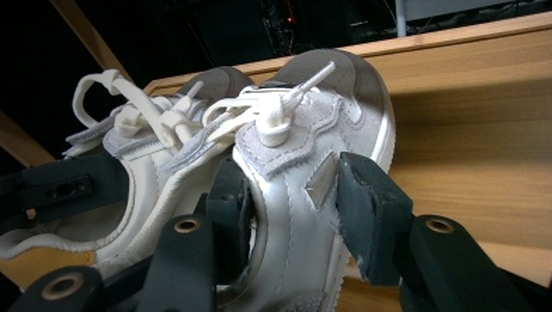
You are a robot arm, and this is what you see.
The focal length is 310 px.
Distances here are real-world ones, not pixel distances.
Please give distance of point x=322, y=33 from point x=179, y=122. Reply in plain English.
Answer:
Close to 1.94 meters.
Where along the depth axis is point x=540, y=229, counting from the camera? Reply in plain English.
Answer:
That's 0.13 meters.
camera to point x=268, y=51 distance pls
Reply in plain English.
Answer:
It's about 1.70 meters away.
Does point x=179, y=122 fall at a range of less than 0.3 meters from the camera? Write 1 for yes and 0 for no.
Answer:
1
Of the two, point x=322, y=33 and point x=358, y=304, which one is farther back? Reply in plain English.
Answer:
Point x=322, y=33 is the more distant one.
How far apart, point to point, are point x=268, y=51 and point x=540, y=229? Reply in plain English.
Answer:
1.69 meters
